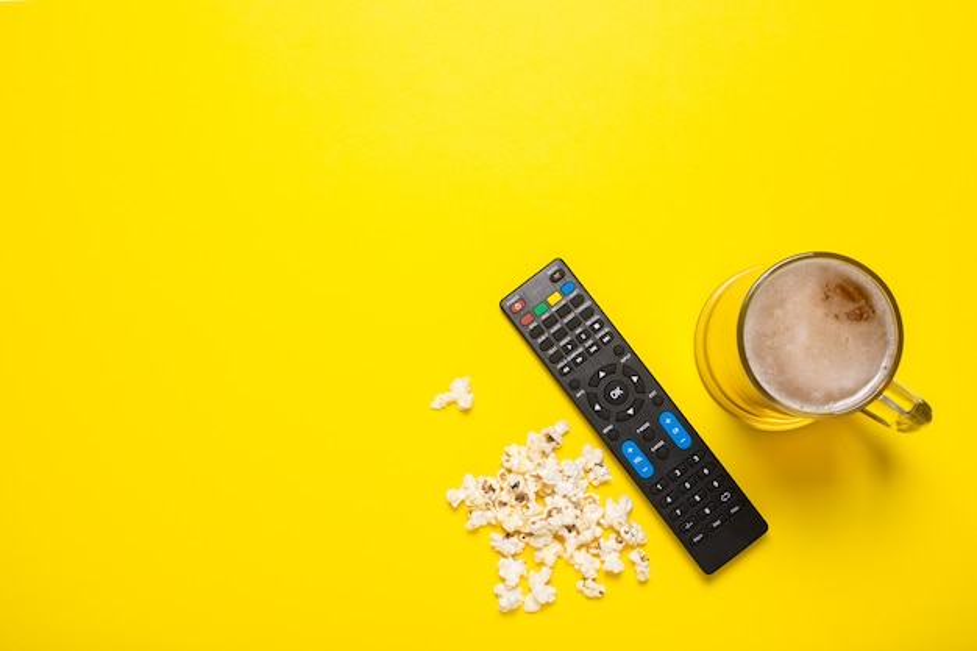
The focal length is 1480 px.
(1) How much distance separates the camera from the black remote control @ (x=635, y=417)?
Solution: 810 mm
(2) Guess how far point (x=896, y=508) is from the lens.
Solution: 823 mm
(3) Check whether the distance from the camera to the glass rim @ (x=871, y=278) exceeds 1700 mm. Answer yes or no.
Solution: no
